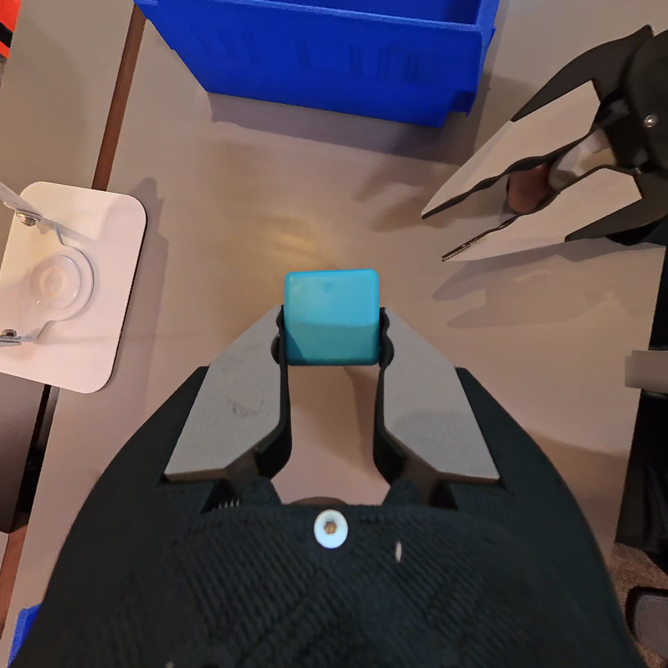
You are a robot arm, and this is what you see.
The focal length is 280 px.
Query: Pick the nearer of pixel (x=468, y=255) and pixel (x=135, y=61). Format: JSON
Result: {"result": "pixel (x=468, y=255)"}
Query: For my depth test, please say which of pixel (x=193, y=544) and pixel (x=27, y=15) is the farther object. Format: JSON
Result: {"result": "pixel (x=27, y=15)"}
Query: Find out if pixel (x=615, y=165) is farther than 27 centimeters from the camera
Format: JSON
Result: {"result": false}
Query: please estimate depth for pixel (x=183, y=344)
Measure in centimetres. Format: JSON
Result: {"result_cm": 30.4}
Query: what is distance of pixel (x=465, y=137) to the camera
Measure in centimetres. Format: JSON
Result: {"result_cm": 28.2}
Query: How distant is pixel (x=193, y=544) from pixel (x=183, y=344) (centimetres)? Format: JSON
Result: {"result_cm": 29.3}
